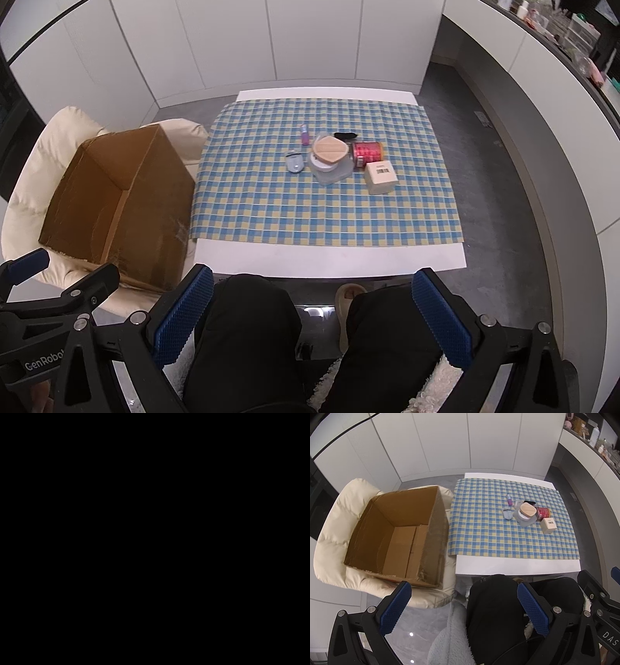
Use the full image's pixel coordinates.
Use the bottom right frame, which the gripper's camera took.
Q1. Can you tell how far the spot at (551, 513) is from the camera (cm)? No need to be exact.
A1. I'd say 50 centimeters.

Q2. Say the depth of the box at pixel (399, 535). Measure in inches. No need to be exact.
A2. Around 21 inches.

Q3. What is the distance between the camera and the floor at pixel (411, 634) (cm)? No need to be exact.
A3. The camera is 68 centimeters from the floor at pixel (411, 634).

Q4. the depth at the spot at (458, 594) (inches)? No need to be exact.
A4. Approximately 26 inches.

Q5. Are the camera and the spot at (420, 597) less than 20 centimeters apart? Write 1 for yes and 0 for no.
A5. 0

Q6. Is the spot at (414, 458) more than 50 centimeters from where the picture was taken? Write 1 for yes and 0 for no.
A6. 1

